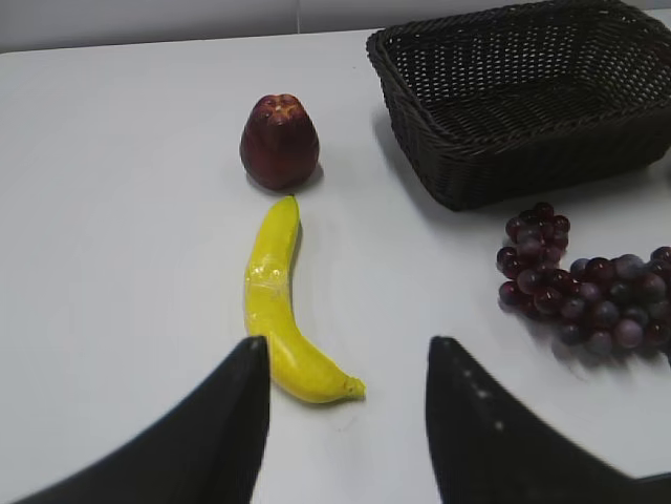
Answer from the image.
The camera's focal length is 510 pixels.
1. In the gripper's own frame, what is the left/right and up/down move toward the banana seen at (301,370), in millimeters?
Left: 28 millimetres, down: 127 millimetres.
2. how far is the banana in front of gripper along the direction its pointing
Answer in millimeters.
~184 millimetres.
